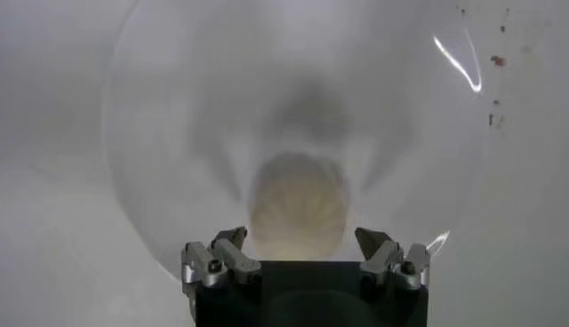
[request] At which pixel can you see a baozi, and how far away, in inches? If it isn't there, say "absent".
[reply] x=298, y=206, 10 inches
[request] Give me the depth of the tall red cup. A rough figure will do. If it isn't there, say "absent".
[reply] absent
